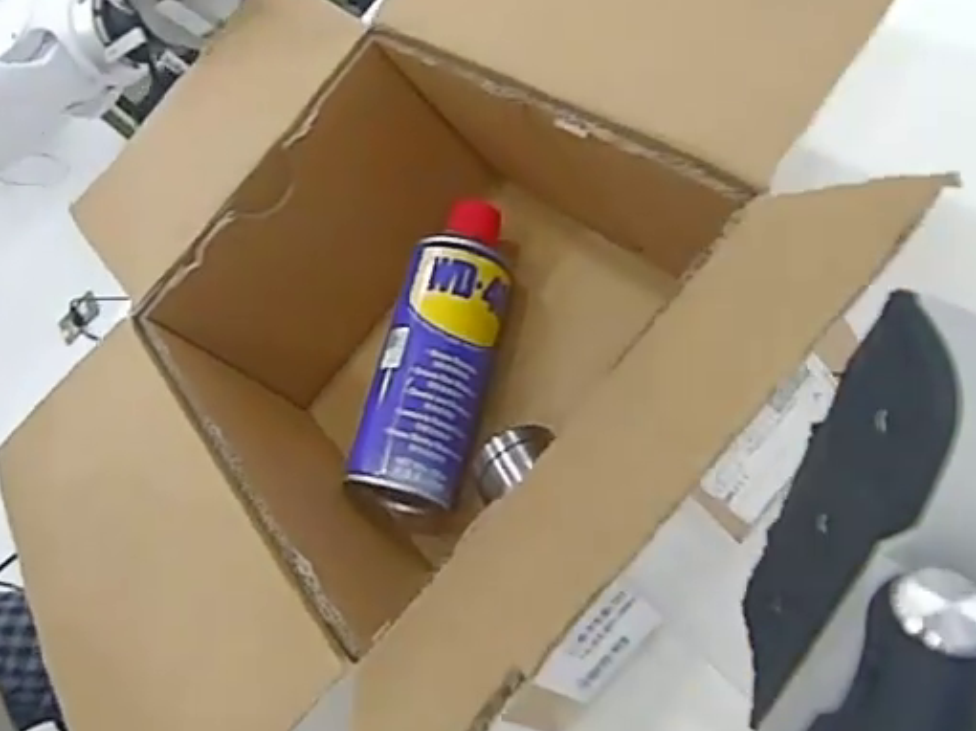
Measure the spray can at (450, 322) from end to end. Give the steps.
Physical span: about 19.8 cm
Edge pixels: (392, 508), (489, 203)
Apparent span = sqrt((489 - 392)^2 + (508 - 203)^2) = 320 px
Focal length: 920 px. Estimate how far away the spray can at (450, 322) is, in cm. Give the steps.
Distance = focal length * physical span / apparent span = 920 * 19.8 / 320 = 56.9 cm
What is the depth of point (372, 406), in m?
0.54
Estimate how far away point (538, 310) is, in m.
0.57
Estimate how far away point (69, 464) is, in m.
0.51
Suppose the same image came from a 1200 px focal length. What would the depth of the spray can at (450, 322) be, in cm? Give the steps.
Distance = focal length * physical span / apparent span = 1200 * 19.8 / 320 = 74.2 cm
